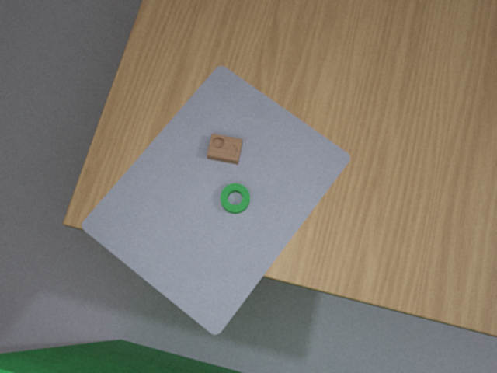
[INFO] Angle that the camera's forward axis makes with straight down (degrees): 15 degrees
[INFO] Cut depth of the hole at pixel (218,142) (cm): 1 cm
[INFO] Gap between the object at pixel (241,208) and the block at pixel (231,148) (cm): 5 cm
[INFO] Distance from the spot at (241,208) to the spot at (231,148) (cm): 13 cm
